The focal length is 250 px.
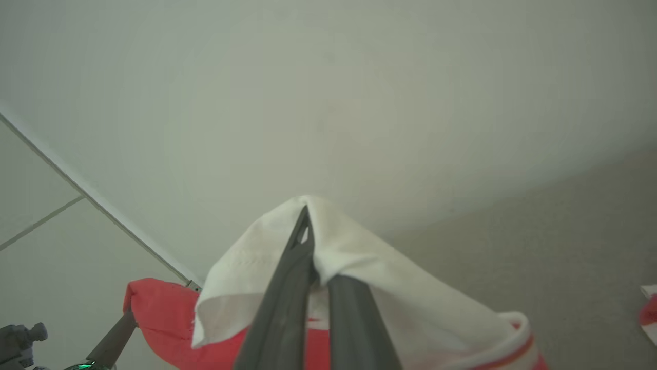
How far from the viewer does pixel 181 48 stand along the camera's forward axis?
463mm

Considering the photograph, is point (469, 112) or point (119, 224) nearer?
point (469, 112)

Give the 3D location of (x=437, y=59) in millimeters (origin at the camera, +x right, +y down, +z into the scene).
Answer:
(165, -186, 371)

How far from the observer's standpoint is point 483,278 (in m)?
0.307

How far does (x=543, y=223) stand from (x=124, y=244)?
1206mm

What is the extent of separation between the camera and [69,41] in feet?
1.678

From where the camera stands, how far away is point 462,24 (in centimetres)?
34.2

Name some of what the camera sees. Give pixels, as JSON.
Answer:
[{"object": "white sleeve", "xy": [385, 288]}]

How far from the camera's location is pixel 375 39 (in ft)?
1.228

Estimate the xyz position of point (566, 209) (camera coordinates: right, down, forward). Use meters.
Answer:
(0.311, 0.033, 0.315)

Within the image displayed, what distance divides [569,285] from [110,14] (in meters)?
0.829

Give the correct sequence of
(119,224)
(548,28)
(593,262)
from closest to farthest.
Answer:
(593,262) → (548,28) → (119,224)

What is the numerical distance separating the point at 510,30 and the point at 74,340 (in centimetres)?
128.3

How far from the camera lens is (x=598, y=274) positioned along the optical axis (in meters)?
0.244

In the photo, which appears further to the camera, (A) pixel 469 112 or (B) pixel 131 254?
(B) pixel 131 254

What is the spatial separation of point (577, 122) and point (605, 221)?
0.574 ft

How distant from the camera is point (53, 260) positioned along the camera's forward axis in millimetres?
733

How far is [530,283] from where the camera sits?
0.278 m
